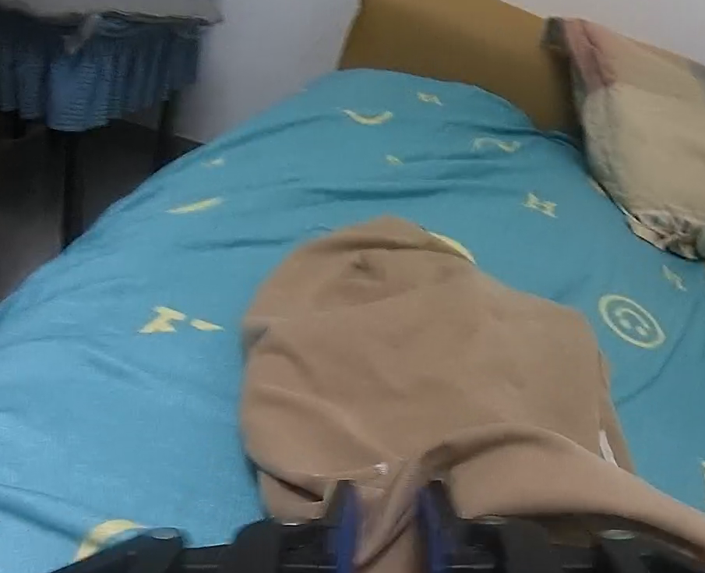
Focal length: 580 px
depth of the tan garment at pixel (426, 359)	10.0 inches
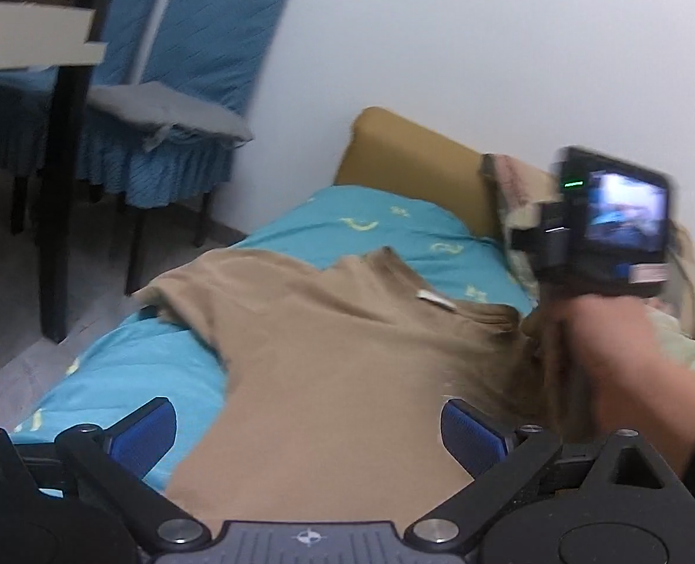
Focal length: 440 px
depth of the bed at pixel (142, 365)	12.0 inches
